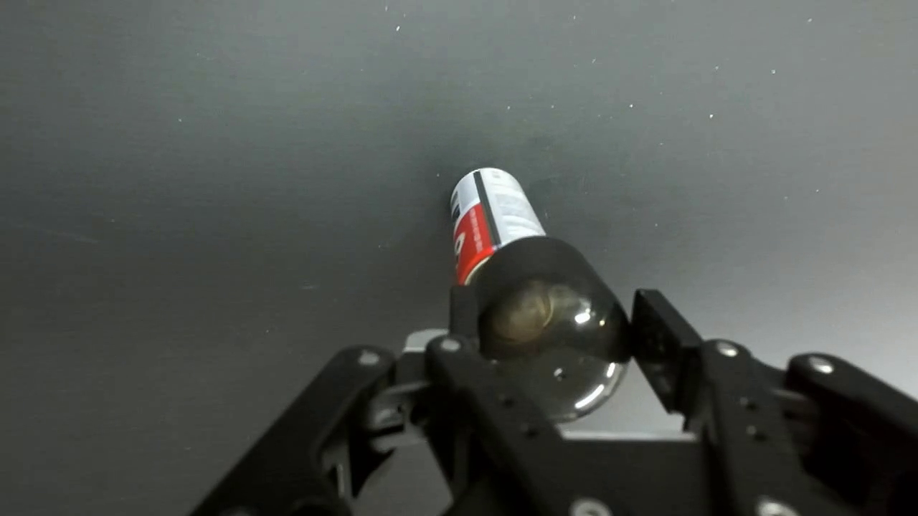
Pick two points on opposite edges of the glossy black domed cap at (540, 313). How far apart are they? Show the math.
Physical size ≈ 5.9 cm
Edge pixels: (489, 260), (614, 390)
Size in the image = √((614 - 489)² + (390 - 260)²) = 180 px
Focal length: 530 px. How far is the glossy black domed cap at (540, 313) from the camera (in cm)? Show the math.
Depth = focal length · physical size / size in the image = 530 · 5.9 / 180 = 17.4 cm
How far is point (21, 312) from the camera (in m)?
0.395
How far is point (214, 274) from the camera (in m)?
0.391
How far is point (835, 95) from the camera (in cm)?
36.0
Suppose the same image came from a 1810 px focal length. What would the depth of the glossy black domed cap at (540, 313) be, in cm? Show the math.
Depth = focal length · physical size / size in the image = 1810 · 5.9 / 180 = 59.3 cm
